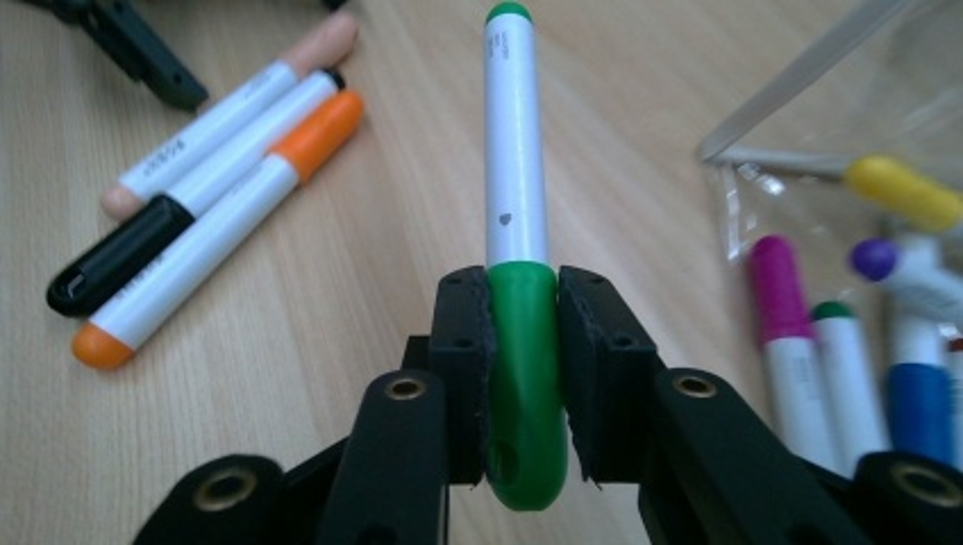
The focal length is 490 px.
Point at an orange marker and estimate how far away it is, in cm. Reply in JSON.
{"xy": [132, 314], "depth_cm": 14.7}
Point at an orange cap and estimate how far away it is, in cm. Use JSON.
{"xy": [310, 144], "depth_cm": 18.7}
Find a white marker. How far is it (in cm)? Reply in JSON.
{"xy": [857, 418], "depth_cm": 16.2}
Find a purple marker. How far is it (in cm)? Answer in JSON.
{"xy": [798, 384], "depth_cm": 16.6}
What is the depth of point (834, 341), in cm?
17.7
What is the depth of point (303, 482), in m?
0.064
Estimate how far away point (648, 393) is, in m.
0.075
